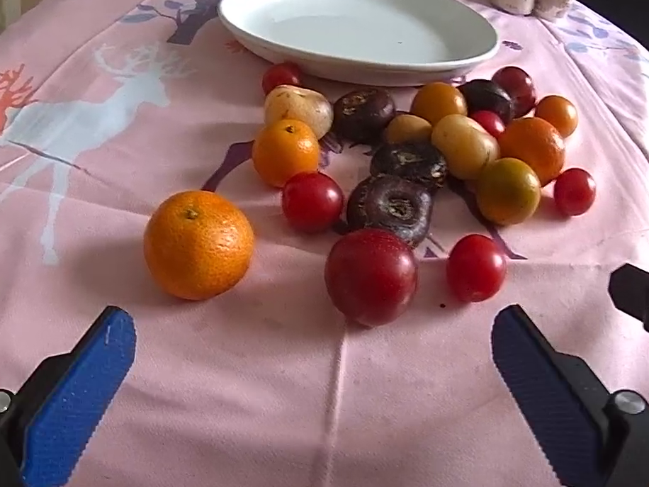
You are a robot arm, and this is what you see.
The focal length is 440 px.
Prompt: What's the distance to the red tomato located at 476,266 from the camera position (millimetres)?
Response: 178

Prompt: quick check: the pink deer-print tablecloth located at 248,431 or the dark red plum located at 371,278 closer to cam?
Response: pink deer-print tablecloth

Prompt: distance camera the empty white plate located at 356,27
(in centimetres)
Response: 40.7

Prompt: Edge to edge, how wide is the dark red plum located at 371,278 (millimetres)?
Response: 36

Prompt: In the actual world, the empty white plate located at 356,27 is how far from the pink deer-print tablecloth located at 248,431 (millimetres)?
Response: 371

